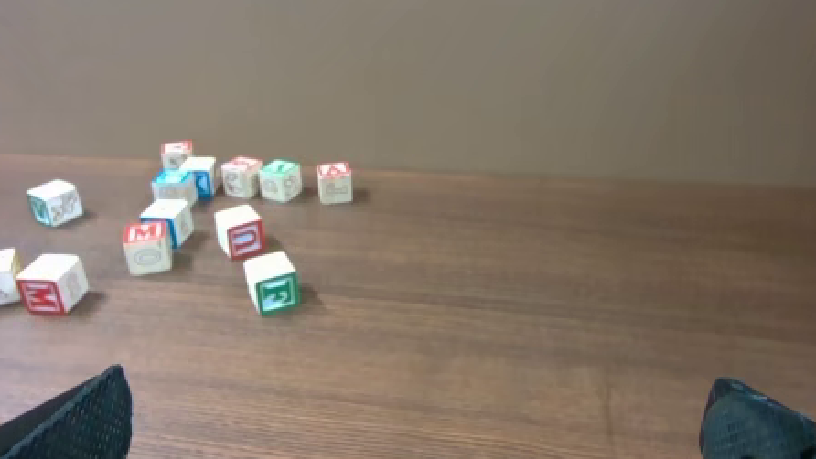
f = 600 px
forward fingertip travel left to the soccer-ball cube at x=236, y=220: 35.2cm.
sideways offset of the cat cube at x=53, y=284 from fingertips: Left by 25.2cm.
the cat cube at x=53, y=284 camera depth: 40.5cm.
lateral gap from the jaws to the soccer-ball cube at x=236, y=220: Left by 14.8cm.
